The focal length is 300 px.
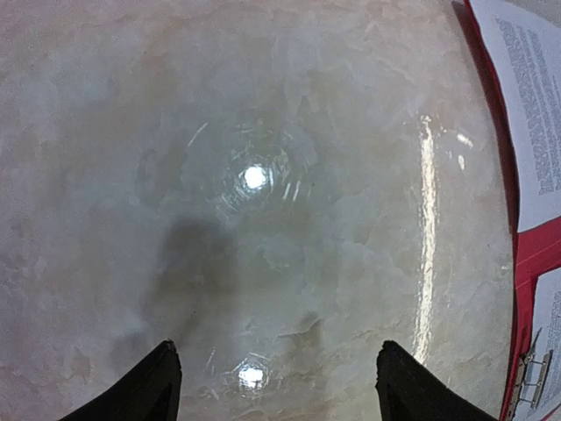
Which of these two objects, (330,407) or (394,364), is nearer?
(394,364)

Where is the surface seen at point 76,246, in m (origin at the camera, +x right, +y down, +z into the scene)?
(-0.114, 0.023, 0.141)

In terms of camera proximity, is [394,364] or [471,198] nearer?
[394,364]

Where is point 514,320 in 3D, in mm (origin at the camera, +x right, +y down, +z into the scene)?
(204, 99, 190)

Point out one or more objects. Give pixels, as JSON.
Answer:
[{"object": "printed sheet", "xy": [534, 105]}]

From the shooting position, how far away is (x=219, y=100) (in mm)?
157

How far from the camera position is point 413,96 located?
17.8cm

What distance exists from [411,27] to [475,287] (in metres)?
0.199

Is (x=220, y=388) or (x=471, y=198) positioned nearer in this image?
(x=220, y=388)

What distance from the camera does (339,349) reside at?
163 millimetres

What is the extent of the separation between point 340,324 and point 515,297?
0.549 feet

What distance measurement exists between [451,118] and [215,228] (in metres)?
0.176

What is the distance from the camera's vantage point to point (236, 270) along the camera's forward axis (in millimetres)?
156

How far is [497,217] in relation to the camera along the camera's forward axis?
0.187 meters

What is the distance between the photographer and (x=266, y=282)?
0.158 metres

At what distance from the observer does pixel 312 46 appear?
6.60 inches

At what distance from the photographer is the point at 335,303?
0.164 meters

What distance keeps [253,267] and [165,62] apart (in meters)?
0.129
